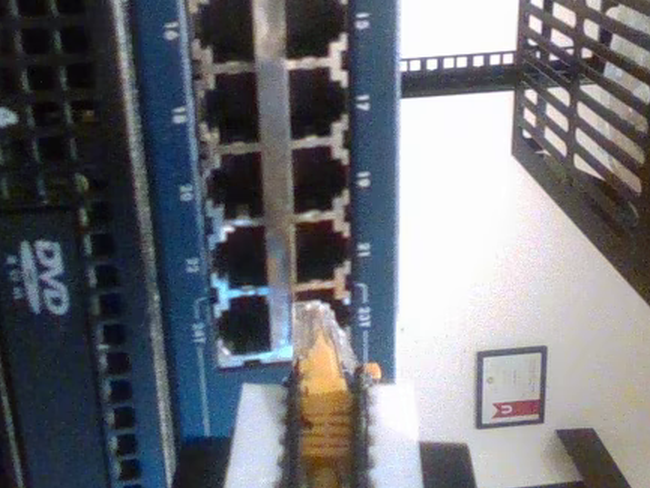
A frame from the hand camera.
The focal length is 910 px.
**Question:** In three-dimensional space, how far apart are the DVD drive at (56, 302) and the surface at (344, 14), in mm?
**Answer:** 68mm

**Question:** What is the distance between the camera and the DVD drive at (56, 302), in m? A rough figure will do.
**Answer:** Estimated at 0.15m.

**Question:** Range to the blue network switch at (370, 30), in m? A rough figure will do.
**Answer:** Around 0.15m.

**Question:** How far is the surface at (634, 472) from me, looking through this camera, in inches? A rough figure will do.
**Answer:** Looks like 152in.

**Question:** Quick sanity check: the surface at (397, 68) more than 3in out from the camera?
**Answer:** yes

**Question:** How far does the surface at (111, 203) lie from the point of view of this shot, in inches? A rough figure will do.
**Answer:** Depth: 6in.

